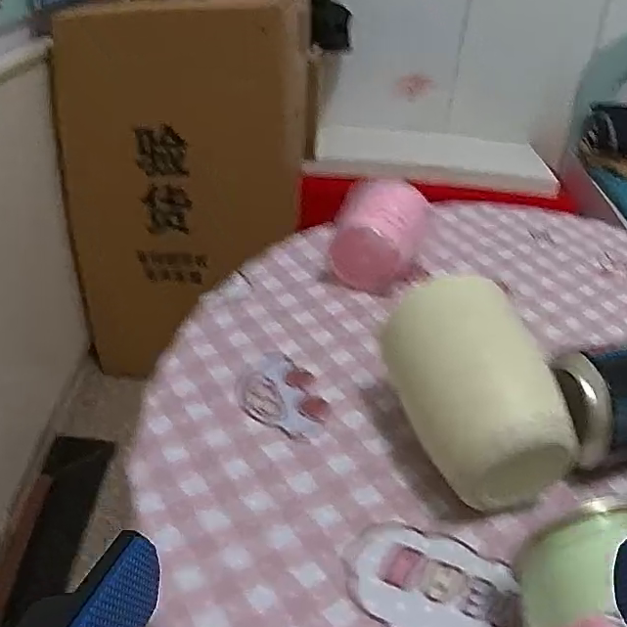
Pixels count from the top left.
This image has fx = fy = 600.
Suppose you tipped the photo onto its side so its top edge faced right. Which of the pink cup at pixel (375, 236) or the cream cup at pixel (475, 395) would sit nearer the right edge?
the pink cup
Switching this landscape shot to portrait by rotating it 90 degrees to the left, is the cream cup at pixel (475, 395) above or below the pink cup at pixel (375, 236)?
above
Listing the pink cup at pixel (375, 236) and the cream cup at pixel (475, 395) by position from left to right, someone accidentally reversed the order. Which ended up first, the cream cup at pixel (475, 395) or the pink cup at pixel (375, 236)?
the cream cup
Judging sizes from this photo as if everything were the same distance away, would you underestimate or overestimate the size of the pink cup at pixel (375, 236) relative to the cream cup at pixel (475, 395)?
underestimate
